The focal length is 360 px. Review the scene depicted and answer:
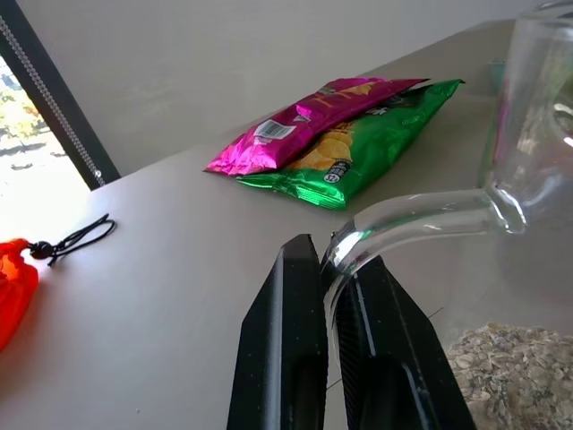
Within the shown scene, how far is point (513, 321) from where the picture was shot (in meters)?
0.154

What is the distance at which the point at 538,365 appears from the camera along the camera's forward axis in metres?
0.136

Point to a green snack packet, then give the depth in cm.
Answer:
(372, 147), 28.3 cm

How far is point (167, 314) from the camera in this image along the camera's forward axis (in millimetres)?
226

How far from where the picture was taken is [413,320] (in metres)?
0.065

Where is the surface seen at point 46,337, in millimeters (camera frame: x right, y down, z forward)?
(-167, 84, 243)

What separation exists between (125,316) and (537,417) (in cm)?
22.7

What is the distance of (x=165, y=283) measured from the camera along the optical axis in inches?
10.05

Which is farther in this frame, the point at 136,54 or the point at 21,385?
the point at 136,54

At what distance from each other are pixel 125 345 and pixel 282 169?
0.177m

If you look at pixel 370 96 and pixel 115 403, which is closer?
pixel 115 403

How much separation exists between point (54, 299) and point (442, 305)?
0.283 meters

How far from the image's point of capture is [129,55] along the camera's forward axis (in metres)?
0.529

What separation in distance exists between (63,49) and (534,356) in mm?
621

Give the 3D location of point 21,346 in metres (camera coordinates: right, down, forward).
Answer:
(-0.185, 0.091, 0.243)

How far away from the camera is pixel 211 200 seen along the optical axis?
1.135ft

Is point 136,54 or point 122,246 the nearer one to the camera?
point 122,246

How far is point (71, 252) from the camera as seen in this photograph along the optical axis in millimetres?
335
